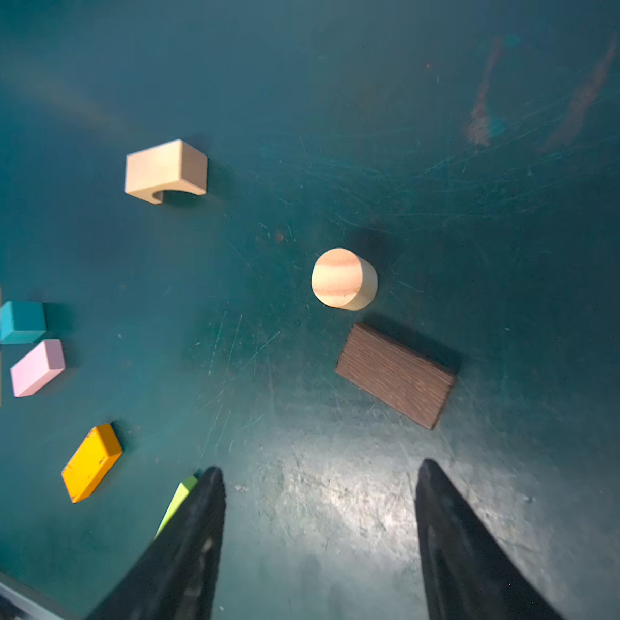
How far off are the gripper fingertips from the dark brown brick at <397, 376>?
~103 mm
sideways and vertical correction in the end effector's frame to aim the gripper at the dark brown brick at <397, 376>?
right: 48 mm, down: 37 mm
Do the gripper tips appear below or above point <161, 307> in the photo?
below
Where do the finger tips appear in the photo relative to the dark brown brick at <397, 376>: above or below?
below
